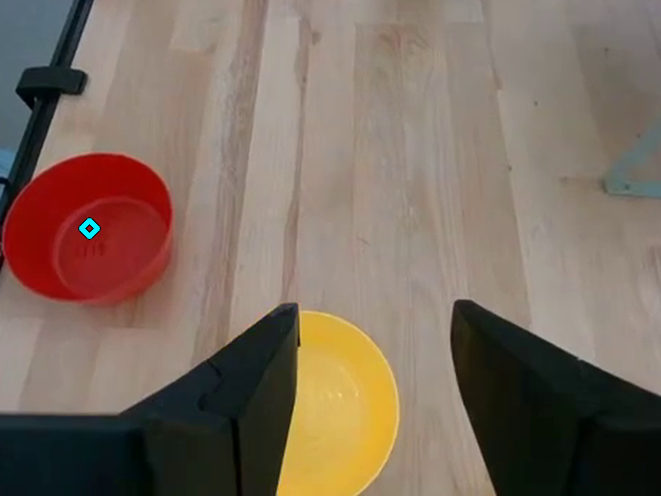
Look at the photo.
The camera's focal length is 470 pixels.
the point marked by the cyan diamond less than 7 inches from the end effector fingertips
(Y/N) N
